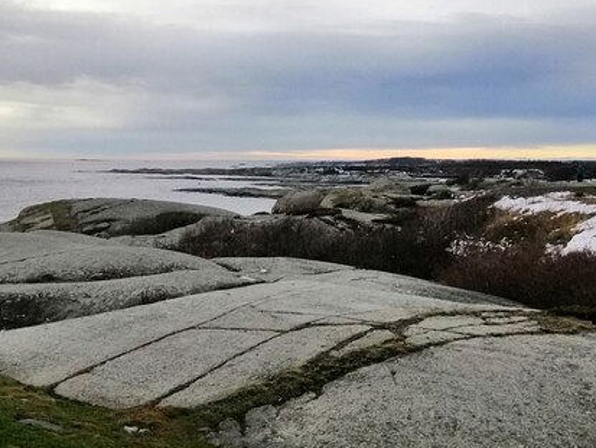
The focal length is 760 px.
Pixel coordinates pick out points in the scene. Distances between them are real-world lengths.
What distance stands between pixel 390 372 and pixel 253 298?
15.4 feet

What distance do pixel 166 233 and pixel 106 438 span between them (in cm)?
2473

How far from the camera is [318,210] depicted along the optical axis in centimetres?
3391

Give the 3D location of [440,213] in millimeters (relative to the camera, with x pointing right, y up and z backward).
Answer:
(5890, 452, -31475)

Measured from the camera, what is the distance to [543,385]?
32.8 feet

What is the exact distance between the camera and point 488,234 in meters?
26.7

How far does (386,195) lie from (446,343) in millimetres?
33296

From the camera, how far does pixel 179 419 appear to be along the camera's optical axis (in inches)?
364

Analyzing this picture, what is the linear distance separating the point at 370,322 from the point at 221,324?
8.12 ft

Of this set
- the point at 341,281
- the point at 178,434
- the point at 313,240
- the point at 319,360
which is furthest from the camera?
the point at 313,240

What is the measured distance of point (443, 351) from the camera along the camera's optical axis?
11.0 meters

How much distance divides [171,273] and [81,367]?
659 cm

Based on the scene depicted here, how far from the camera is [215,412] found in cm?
943

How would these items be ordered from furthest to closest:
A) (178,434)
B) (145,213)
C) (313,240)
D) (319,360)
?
(145,213) → (313,240) → (319,360) → (178,434)

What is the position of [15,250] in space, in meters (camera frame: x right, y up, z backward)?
(-8.18, -0.77, -21.74)

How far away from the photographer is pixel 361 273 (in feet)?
62.7

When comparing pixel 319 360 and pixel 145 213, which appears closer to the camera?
pixel 319 360

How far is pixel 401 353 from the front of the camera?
35.7 ft

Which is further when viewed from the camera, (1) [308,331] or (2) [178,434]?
(1) [308,331]

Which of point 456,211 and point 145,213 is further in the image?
point 145,213

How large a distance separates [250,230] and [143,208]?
986 cm

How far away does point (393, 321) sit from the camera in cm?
1254

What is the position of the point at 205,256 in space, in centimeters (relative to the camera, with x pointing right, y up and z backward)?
(-336, -118, -2750)
